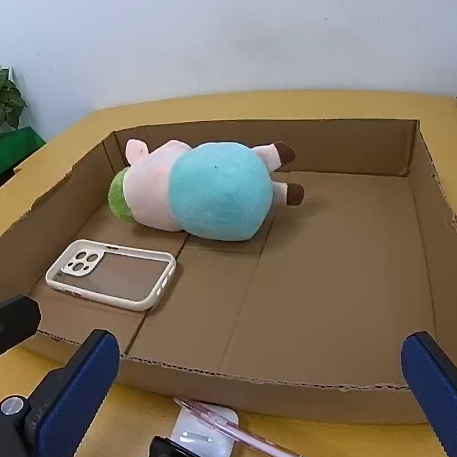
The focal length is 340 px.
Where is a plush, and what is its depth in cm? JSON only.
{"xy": [216, 191], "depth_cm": 31.3}
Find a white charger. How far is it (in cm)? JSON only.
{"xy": [191, 433], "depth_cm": 19.6}
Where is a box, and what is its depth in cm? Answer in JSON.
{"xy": [294, 320], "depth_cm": 28.1}
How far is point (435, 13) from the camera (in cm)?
63.5
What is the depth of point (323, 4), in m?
0.69
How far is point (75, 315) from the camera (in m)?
0.30
